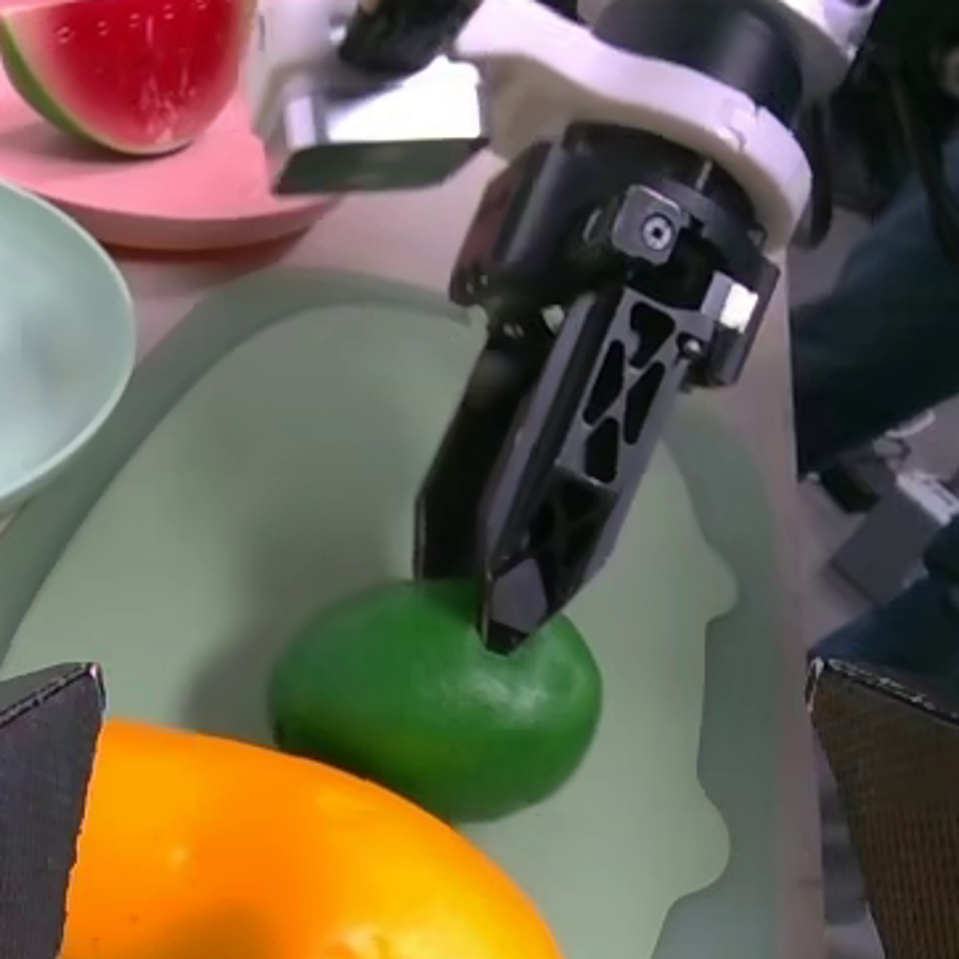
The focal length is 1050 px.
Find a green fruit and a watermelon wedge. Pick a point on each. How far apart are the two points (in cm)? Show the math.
Green fruit: at (393, 692), depth ~ 18.4 cm
Watermelon wedge: at (128, 70), depth ~ 34.4 cm
Gap in the image plane ~ 21.3 cm
Depth gap = 34.4 - 18.4 = 16.0 cm
Distance = sqrt(gap in the image plane**2 + depth gap**2) = sqrt(21.3**2 + 16.0**2) = 26.6 cm
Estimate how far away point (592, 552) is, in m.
0.189
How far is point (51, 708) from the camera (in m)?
0.088
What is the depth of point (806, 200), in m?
0.204
